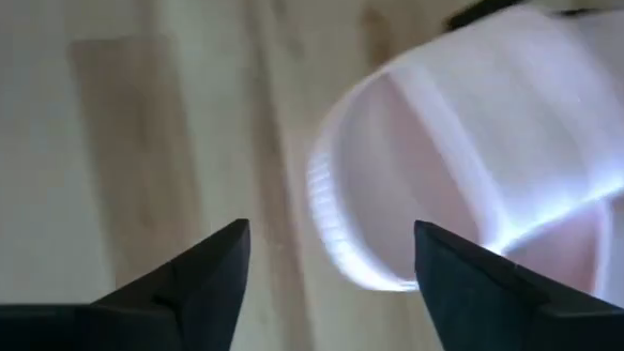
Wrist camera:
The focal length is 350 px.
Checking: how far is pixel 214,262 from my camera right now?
7.3 cm.
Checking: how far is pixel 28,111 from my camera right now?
14.2 cm.
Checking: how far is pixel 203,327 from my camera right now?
6.7 cm.
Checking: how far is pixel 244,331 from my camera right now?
17.2 cm.
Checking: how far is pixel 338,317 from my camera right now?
18.9 cm.
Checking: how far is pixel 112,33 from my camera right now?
15.3 cm.
